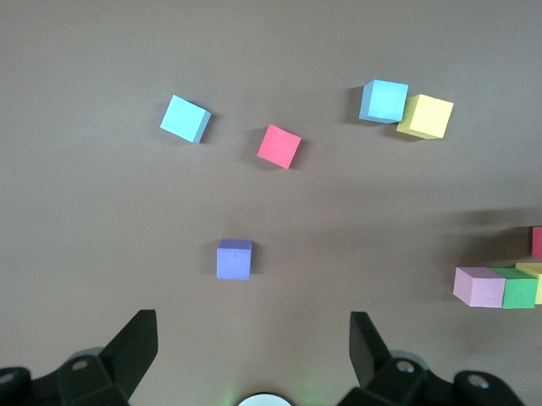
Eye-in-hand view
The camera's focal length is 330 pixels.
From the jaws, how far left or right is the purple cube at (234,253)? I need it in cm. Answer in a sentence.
Measured left/right from the fingertips, the purple cube at (234,253) sits 6.2 centimetres to the left.

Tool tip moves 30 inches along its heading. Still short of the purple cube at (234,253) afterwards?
No

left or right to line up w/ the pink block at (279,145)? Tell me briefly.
The pink block at (279,145) lies to the gripper's right.

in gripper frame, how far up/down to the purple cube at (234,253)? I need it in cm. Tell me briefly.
The gripper should go 6.1 centimetres down.

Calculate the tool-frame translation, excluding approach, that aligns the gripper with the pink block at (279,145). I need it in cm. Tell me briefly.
Go 2.0 centimetres to the right and 13.1 centimetres up.

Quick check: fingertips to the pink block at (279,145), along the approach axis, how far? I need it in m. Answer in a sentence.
The along-axis distance from the fingertips to the pink block at (279,145) works out to 0.412 metres.

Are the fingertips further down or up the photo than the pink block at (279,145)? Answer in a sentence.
The fingertips are further down in the photo.

